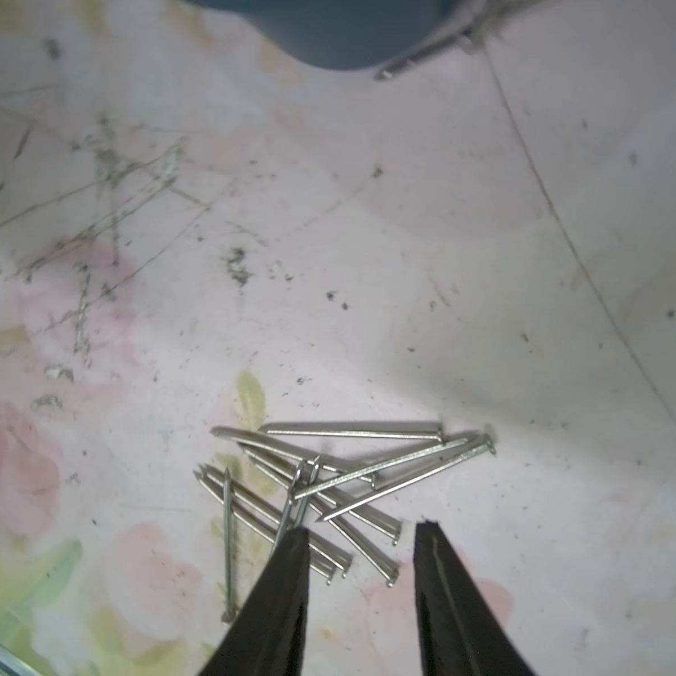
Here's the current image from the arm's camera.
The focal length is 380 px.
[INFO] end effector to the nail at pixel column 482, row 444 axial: 4.1 cm
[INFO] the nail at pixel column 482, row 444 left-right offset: right: 4.3 cm
